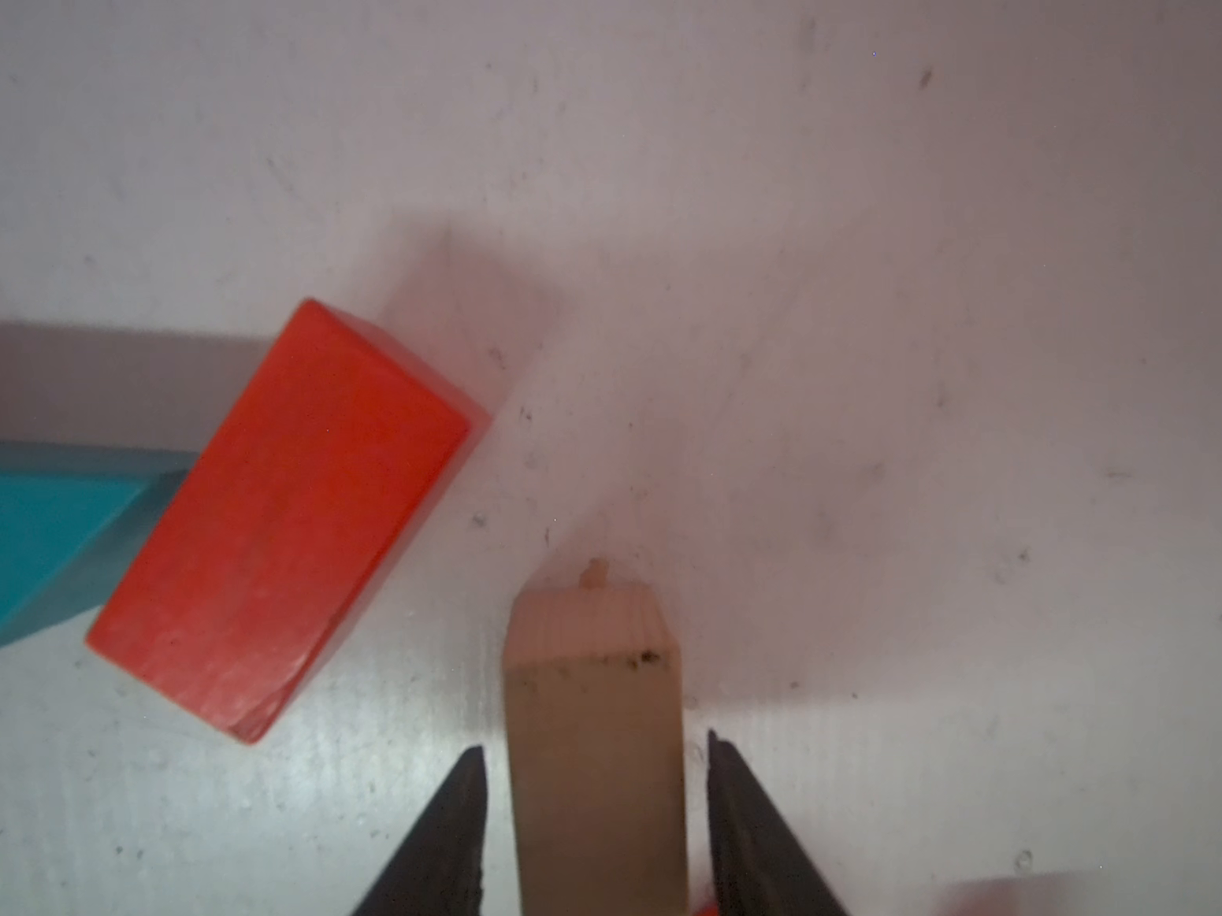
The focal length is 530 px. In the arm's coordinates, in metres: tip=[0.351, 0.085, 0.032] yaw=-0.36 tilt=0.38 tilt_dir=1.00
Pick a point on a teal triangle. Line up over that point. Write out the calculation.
Teal triangle: pixel (11, 529)
Spot straight below the gripper: (610, 774)
Offset right in the image ~ -0.087 m
Offset up in the image ~ 0.044 m
Image right, in the arm's axes = (cos(yaw), sin(yaw)) = (cos(-0.36), sin(-0.36)) = (0.936, -0.352)
Image up, in the arm's axes = (-sin(yaw), cos(yaw)) = (0.352, 0.936)
Move = offset right * image right + offset up * image up = -0.087 * (0.936, -0.352) + 0.044 * (0.352, 0.936) = (-0.066, 0.072) m
New position = tip + move = (0.351, 0.085) + (-0.066, 0.072) = (0.285, 0.157) m
Distance to move = sqrt((-0.066)**2 + 0.072**2) = 0.098 m
Lined up before moving (within 0.02 m)? 0.098 >= 0.02, so no
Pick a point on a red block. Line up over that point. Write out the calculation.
Red block: pixel (332, 447)
Spot straight below the gripper: (610, 774)
Offset right in the image ~ -0.042 m
Offset up in the image ~ 0.056 m
Image right, in the arm's axes = (cos(yaw), sin(yaw)) = (cos(-0.36), sin(-0.36)) = (0.936, -0.352)
Image up, in the arm's axes = (-sin(yaw), cos(yaw)) = (0.352, 0.936)
Move = offset right * image right + offset up * image up = -0.042 * (0.936, -0.352) + 0.056 * (0.352, 0.936) = (-0.020, 0.067) m
New position = tip + move = (0.351, 0.085) + (-0.020, 0.067) = (0.331, 0.152) m
Distance to move = sqrt((-0.020)**2 + 0.067**2) = 0.070 m
Lined up before moving (within 0.02 m)? 0.070 >= 0.02, so no
